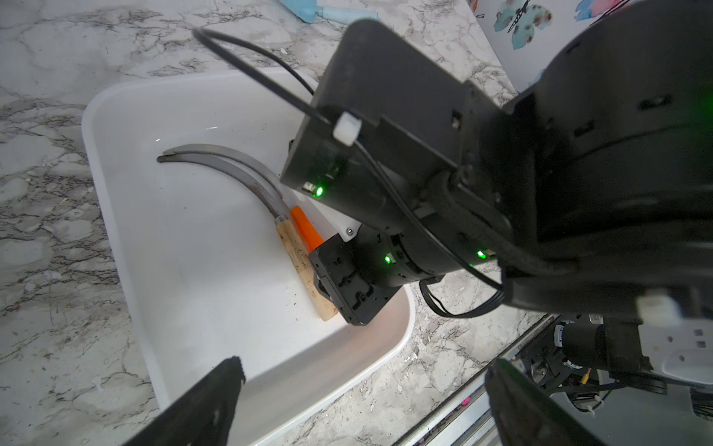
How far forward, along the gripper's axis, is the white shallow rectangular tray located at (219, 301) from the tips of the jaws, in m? About 0.159 meters along the axis.
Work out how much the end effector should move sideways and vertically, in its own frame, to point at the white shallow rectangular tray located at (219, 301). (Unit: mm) The gripper should go 162 millimeters left and 114 millimeters down.
